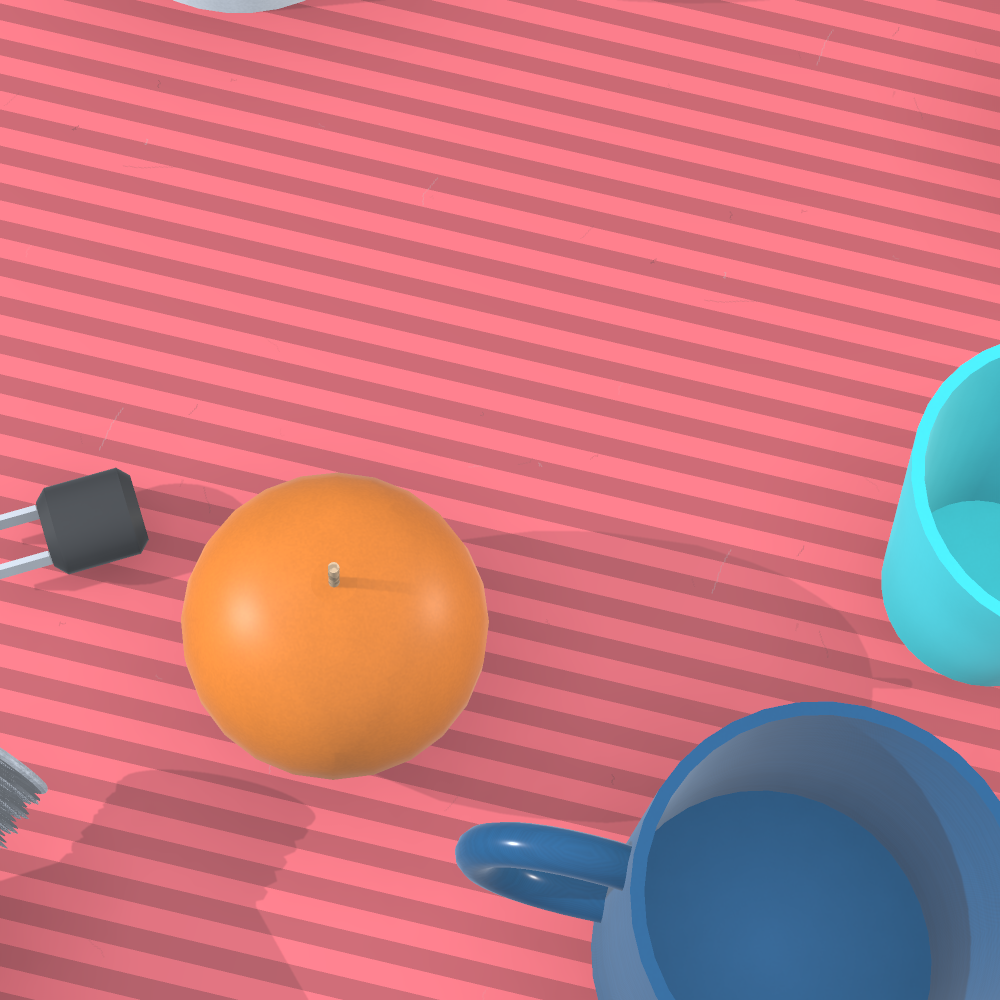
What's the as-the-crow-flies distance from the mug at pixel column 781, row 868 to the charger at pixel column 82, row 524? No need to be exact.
19 cm.
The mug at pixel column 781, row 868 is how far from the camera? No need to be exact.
51 cm.
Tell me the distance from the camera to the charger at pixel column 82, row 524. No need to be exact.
52 cm.
